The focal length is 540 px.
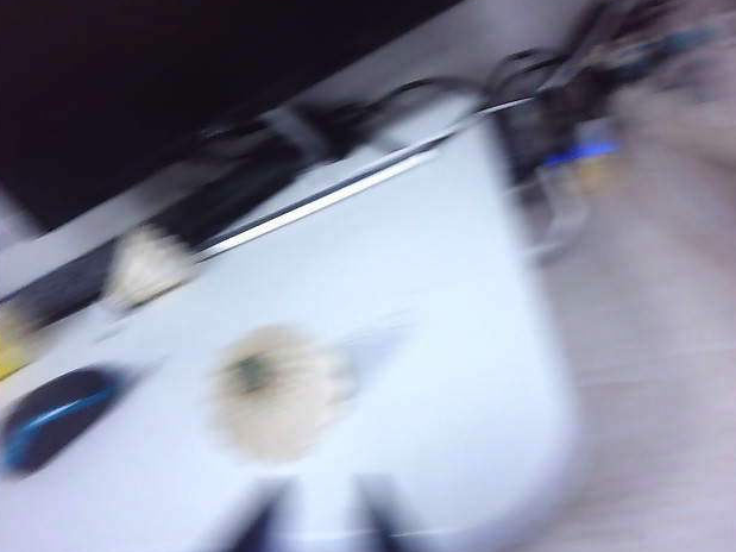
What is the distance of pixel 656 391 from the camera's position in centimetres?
25.1

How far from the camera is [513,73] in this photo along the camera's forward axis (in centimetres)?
50.7

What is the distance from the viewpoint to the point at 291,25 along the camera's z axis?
440 millimetres

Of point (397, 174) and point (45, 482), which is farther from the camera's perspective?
point (397, 174)

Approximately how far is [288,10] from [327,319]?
26.2cm

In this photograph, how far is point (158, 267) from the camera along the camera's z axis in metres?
0.49

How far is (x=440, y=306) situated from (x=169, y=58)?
13.44 inches

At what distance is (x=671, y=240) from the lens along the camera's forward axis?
320 mm

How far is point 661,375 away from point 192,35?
426 mm

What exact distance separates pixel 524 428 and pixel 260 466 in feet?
0.42

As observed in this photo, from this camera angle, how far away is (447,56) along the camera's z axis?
0.55 meters

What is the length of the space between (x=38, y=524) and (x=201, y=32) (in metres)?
0.37

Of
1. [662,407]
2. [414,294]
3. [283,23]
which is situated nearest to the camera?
[662,407]

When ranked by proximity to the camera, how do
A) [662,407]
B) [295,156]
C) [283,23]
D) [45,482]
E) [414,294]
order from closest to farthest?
1. [662,407]
2. [414,294]
3. [45,482]
4. [283,23]
5. [295,156]

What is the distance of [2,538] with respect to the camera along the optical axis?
329mm

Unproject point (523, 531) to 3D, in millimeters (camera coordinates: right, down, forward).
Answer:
(54, 88, 188)

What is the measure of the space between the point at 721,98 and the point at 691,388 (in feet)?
0.68

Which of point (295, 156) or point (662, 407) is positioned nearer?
point (662, 407)

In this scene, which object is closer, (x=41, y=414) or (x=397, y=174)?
(x=41, y=414)

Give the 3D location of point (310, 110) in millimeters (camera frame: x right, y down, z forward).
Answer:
(-61, -177, 577)

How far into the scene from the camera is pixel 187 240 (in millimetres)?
562

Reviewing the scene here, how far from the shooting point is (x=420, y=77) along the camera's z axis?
56.1 centimetres

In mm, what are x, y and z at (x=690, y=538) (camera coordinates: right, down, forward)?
(120, 97, 199)
